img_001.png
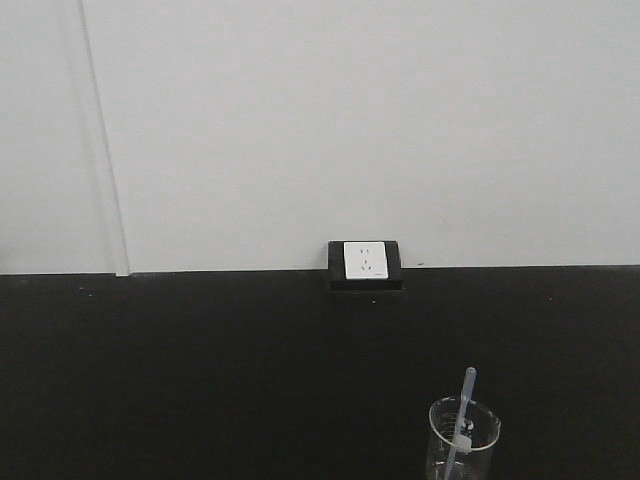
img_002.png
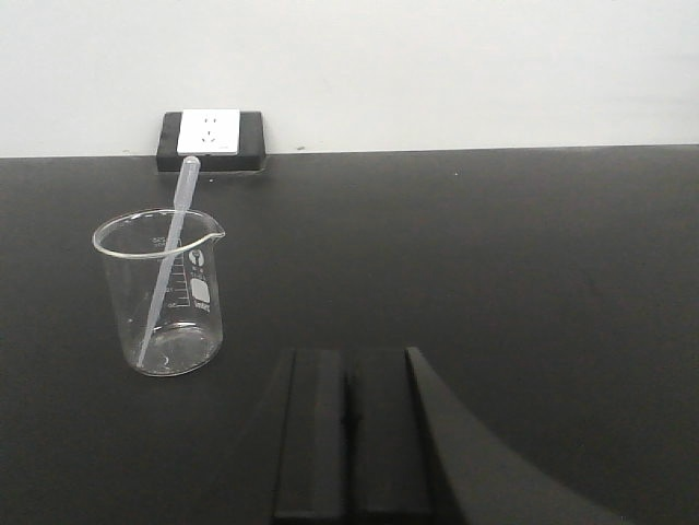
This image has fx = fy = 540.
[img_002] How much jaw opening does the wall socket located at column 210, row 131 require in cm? ~8.7 centimetres
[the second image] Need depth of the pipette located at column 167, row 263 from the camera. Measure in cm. ~33.4 centimetres
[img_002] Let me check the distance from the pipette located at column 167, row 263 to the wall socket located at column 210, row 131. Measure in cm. ~51.6 centimetres
